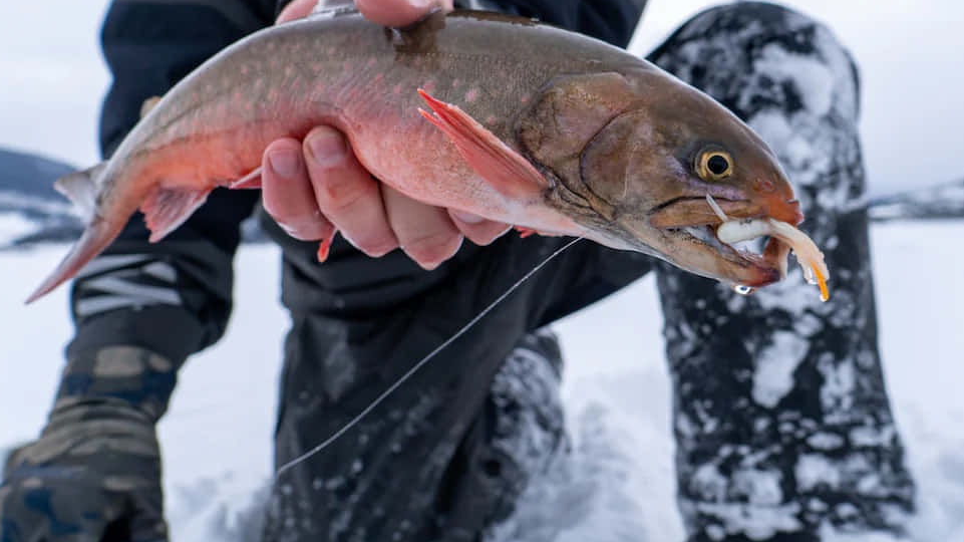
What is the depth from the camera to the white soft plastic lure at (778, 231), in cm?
31.3
